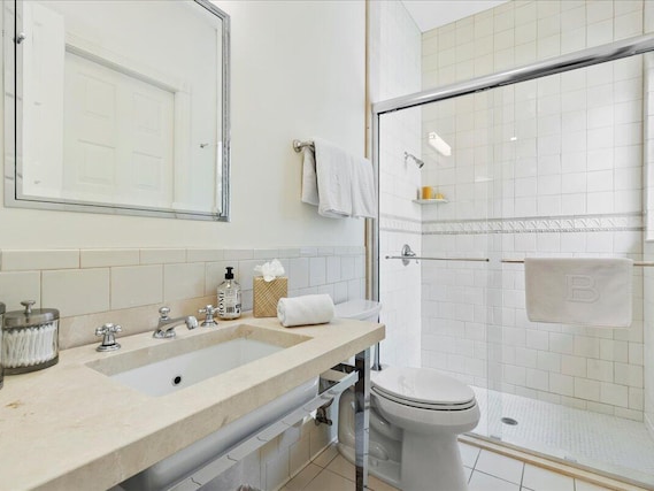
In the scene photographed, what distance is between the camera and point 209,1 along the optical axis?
1091mm

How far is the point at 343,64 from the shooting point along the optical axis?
180cm

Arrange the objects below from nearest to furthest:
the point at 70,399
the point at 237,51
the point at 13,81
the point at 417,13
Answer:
the point at 70,399, the point at 13,81, the point at 237,51, the point at 417,13

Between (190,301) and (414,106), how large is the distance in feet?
5.45

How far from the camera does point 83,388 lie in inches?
21.2

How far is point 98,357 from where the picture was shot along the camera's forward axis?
0.69 meters

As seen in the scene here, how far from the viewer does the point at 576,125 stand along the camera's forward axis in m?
2.10

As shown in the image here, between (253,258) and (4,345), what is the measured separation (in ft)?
2.35

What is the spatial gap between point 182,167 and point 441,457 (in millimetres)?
1414

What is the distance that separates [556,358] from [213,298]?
83.2 inches

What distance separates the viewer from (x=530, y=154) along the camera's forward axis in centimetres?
219

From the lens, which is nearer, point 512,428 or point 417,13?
point 512,428

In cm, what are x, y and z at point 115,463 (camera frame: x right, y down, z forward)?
(-24, 24, 37)

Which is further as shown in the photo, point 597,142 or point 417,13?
point 417,13

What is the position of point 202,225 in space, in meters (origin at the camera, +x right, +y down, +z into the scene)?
(-0.39, -0.06, 1.07)

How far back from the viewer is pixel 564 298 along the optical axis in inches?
62.7

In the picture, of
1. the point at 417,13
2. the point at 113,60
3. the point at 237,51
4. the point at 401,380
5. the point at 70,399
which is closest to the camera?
the point at 70,399

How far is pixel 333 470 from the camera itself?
1.43 metres

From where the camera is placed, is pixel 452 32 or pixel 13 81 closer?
pixel 13 81

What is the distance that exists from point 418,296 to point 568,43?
6.51ft

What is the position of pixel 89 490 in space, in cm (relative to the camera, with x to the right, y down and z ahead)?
(-25, 26, 35)

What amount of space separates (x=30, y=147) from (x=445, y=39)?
2.92 meters

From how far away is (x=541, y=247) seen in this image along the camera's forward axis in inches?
82.6
